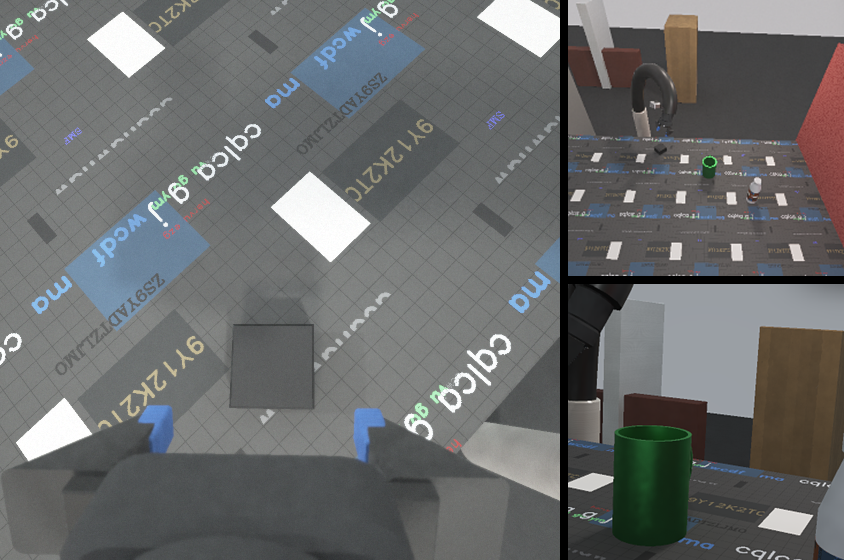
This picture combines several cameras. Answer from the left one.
**Question:** How far are the gripper fingertips from the block (m)? Digits only.
**Answer:** 0.085

